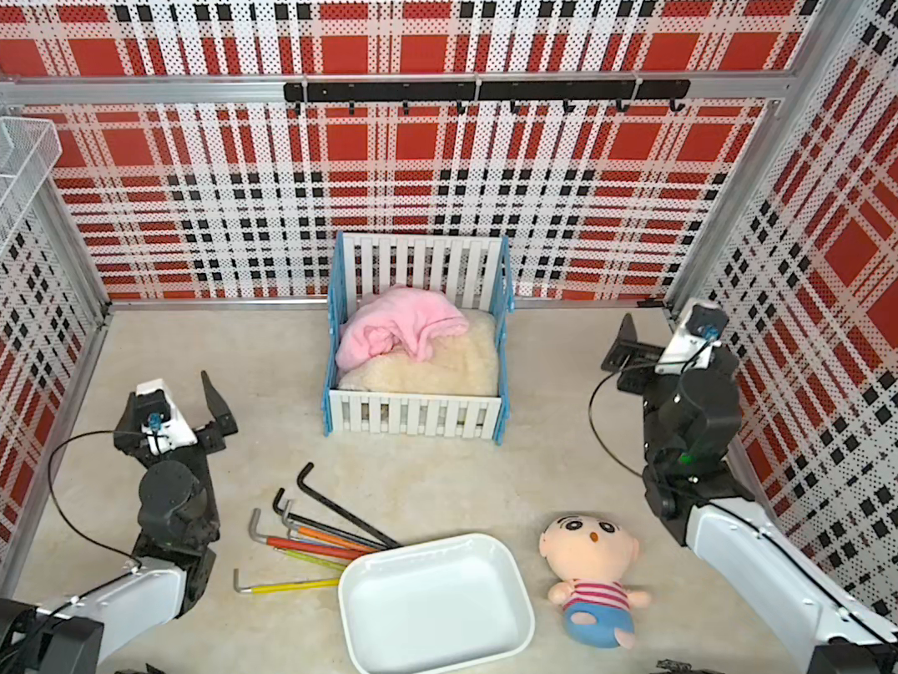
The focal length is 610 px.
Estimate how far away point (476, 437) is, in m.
1.024
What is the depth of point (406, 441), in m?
1.042
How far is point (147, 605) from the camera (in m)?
0.577
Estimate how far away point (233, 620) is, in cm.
85.1
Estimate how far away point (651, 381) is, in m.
0.716
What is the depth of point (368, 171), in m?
1.066
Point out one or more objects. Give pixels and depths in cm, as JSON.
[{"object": "red hex key", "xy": [255, 514], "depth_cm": 94.2}, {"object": "small black hex key", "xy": [279, 494], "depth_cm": 96.7}, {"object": "orange hex key", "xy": [284, 517], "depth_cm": 93.2}, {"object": "white plastic storage box", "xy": [446, 604], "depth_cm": 85.5}, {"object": "cream fleece mattress", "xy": [471, 359], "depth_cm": 103.2}, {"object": "pink cloth", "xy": [406, 321], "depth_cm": 98.6}]
